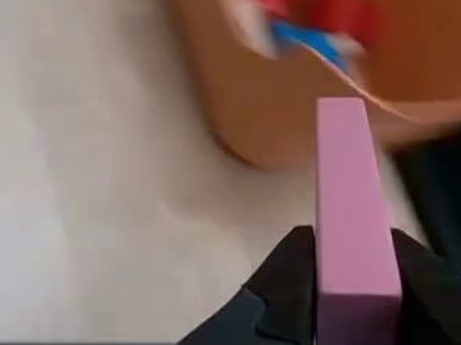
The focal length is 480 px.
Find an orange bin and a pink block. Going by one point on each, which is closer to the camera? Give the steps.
Orange bin: at (439, 72), depth ≈ 34.7 cm
Pink block: at (358, 270), depth ≈ 8.0 cm
Comparison: 8.0 < 34.7
Answer: pink block
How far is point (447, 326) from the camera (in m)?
0.06
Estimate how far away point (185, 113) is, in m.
0.29
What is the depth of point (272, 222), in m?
0.30
